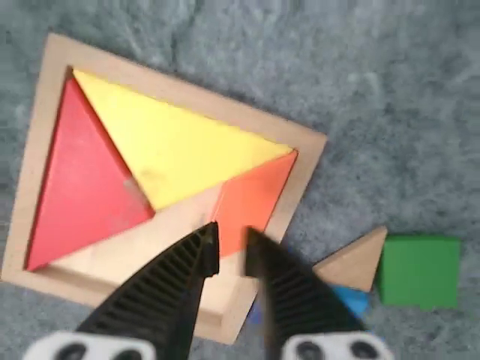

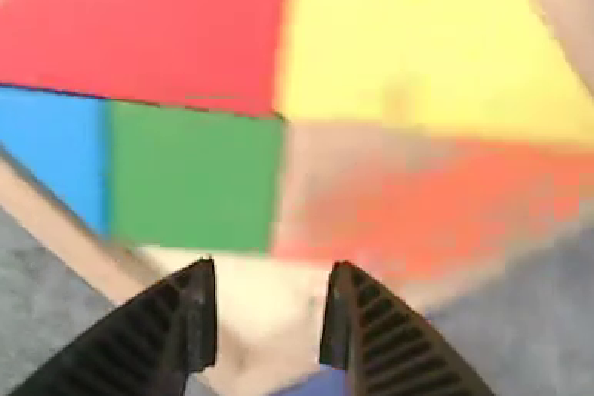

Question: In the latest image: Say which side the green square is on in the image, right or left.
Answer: left

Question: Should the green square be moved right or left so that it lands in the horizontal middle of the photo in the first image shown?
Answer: left

